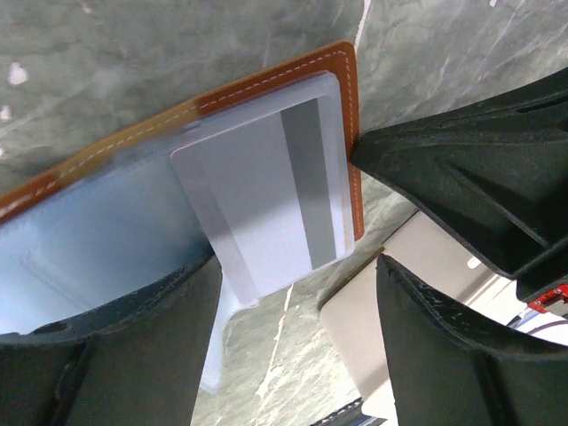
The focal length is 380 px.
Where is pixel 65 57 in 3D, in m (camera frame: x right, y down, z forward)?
(-0.053, -0.038, 0.097)

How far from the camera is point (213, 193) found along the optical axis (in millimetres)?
130

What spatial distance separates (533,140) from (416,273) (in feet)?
0.36

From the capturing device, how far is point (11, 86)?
96 millimetres

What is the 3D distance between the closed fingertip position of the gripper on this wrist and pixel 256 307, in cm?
6.3

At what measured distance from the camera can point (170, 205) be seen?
0.13 metres

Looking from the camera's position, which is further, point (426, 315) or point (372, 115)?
point (372, 115)

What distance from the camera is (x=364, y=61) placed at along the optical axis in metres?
0.14

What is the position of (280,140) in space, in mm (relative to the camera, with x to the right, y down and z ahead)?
(-1, -24, 129)

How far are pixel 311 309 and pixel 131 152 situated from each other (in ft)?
0.49

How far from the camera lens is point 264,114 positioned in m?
0.12

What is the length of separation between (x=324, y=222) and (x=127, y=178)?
0.256ft

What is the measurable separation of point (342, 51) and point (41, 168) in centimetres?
10.0

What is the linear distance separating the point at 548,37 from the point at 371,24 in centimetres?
12.4

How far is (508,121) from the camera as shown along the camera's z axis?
11.9 centimetres

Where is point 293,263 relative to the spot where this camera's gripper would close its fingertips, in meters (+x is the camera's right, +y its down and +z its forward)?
(-0.001, 0.003, 0.018)

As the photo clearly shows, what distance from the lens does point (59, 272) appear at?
5.01 inches

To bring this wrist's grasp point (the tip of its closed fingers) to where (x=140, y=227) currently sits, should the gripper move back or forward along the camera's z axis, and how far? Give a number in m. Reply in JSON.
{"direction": "back", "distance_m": 0.018}

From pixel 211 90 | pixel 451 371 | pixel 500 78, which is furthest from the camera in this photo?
pixel 500 78

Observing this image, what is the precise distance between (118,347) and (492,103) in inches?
5.31

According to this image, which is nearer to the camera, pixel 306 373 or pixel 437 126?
pixel 437 126

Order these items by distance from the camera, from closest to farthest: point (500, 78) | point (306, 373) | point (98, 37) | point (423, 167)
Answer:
point (98, 37) < point (423, 167) < point (500, 78) < point (306, 373)

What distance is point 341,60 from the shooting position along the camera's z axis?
13.4 centimetres

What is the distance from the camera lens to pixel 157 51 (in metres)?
0.11

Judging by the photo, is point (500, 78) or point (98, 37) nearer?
point (98, 37)

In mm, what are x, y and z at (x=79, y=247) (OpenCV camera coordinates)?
(-64, 11, 125)

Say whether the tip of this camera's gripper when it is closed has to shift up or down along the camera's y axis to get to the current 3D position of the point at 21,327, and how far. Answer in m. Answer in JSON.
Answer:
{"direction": "down", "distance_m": 0.019}
